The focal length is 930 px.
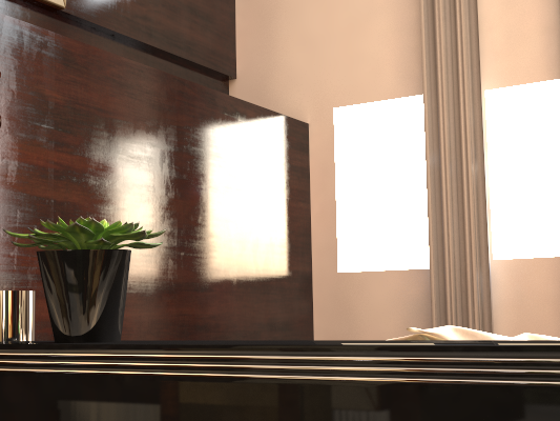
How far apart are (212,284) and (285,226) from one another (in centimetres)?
95

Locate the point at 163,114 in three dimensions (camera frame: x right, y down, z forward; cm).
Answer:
(-64, -53, 506)

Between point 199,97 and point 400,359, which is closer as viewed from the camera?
point 400,359

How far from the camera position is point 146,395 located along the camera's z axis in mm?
1289

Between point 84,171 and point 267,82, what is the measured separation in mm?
2547

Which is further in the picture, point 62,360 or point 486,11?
point 486,11

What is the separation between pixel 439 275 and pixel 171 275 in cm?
182

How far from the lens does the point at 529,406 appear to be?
1.03m

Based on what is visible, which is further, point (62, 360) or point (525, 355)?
point (62, 360)

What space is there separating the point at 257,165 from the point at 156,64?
0.99 metres

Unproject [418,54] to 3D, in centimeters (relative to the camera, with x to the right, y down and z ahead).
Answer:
(90, -102, 618)

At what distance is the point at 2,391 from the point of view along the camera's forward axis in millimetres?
1430

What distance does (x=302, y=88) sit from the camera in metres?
6.60

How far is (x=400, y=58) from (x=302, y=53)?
757 mm

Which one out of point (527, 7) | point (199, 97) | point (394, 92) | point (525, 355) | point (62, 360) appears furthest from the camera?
point (394, 92)

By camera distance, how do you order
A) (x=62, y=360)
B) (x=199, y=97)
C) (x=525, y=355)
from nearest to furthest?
(x=525, y=355) → (x=62, y=360) → (x=199, y=97)

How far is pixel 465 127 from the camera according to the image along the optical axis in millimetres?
5863

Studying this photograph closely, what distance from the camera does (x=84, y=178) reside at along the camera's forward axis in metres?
4.46

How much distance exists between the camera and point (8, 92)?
4064 millimetres

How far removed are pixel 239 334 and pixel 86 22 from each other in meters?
2.07

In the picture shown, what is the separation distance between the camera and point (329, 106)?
255 inches

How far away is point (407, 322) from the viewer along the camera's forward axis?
6051mm

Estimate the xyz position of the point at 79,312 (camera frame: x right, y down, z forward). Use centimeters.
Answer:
(-31, 16, 144)
